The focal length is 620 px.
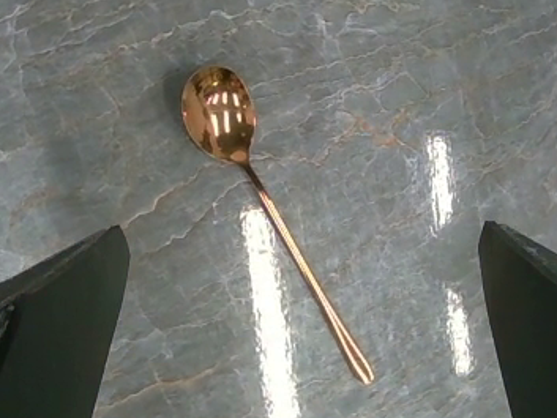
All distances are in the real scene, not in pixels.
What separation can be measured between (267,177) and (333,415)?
0.149 metres

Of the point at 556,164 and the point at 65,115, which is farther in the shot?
the point at 556,164

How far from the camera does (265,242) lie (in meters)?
0.357

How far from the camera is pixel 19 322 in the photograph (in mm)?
99

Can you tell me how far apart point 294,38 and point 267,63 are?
0.023 m

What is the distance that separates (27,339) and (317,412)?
11.70 inches

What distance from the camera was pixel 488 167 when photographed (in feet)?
1.329

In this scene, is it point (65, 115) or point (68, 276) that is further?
point (65, 115)

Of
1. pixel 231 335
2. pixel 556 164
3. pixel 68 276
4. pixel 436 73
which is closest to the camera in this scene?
pixel 68 276

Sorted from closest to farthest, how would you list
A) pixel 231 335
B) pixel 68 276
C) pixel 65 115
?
pixel 68 276 → pixel 65 115 → pixel 231 335

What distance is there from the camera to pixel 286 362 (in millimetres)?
366

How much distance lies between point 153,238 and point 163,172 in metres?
0.036

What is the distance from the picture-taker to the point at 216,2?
1.112 ft

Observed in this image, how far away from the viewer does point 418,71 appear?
1.259ft

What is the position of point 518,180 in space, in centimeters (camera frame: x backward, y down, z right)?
(-41.4, -1.9, 16.4)

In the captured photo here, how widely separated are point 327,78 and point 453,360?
200 millimetres

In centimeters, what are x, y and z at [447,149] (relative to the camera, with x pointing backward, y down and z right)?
(-39.3, -3.9, 10.9)

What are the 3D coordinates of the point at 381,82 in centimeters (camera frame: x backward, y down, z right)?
(-37.5, -7.8, 6.3)

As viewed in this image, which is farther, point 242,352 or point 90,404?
point 242,352

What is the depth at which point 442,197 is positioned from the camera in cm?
39.4

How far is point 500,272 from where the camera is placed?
133 millimetres

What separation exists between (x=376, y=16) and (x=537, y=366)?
298mm

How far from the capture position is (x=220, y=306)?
35.1cm
